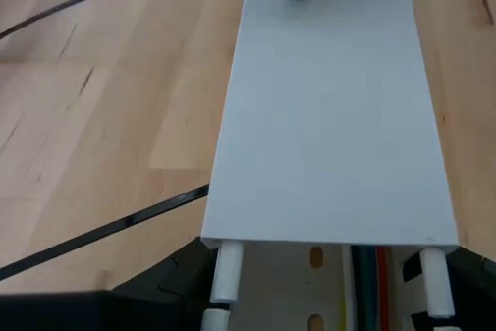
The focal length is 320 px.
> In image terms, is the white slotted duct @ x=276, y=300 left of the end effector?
yes
